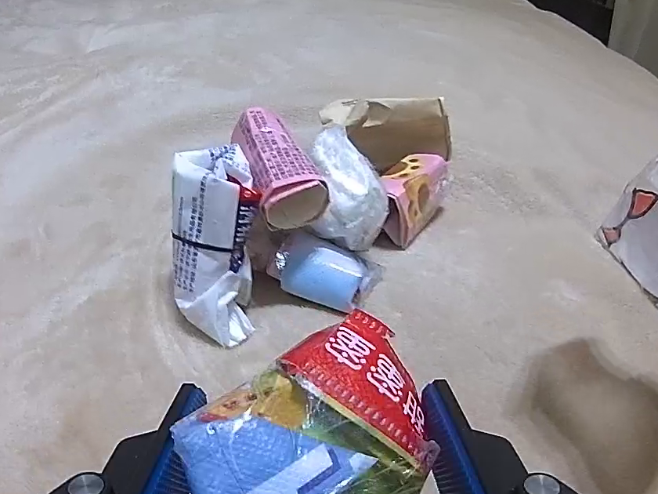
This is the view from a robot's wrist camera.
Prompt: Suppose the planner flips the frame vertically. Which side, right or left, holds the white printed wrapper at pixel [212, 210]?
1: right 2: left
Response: 2

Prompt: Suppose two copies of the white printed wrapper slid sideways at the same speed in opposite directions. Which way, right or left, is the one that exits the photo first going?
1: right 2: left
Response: 2

